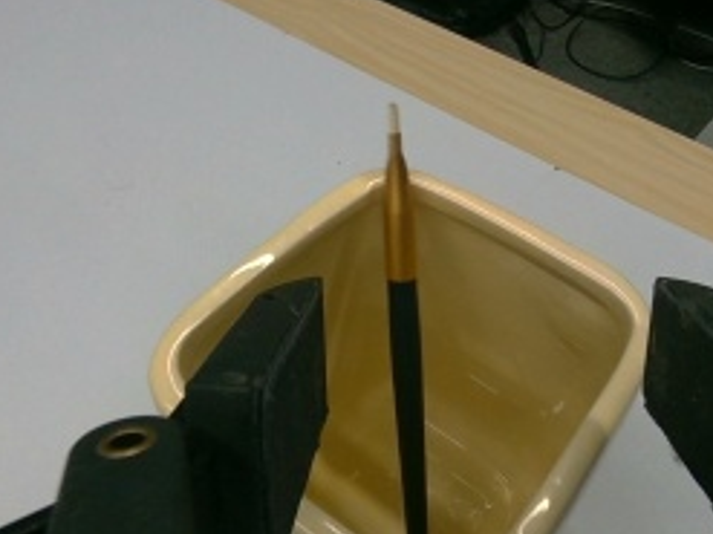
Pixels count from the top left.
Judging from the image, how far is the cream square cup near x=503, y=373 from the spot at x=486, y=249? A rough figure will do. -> 46 mm
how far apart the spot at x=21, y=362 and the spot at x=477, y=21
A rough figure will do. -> 1498 mm
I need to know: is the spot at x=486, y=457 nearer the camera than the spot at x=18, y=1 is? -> yes
